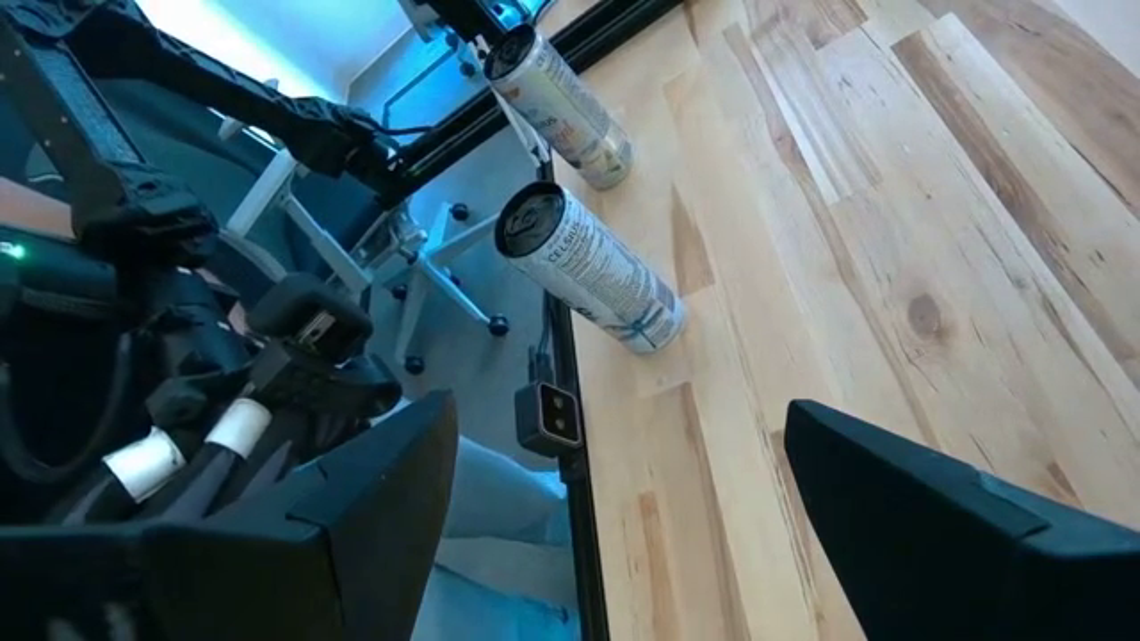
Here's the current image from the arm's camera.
The white can seen at (556, 241) is roughly 5.2 cm across.
Measured from the camera, the white can seen at (556, 241) is 34.4 cm away.
